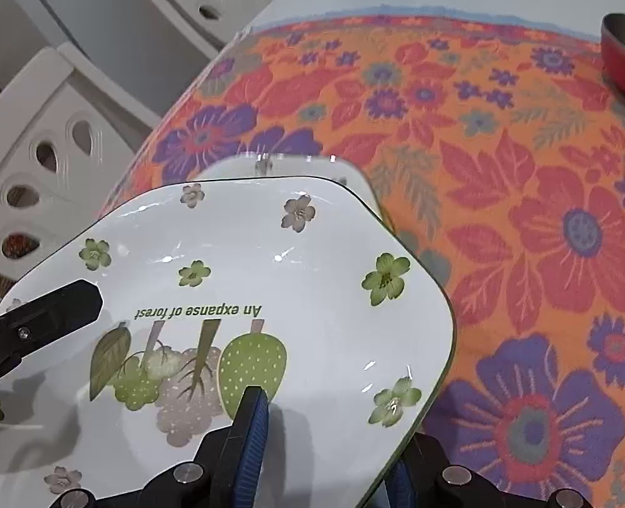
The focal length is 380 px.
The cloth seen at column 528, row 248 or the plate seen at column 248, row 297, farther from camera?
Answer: the cloth
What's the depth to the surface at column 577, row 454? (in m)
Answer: 0.141 m
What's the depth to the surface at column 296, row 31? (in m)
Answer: 0.439 m
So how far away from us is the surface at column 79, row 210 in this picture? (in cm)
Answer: 43.9 cm
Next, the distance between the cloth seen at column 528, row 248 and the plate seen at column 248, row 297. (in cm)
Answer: 16.9 cm
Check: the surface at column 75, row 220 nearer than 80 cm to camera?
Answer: yep
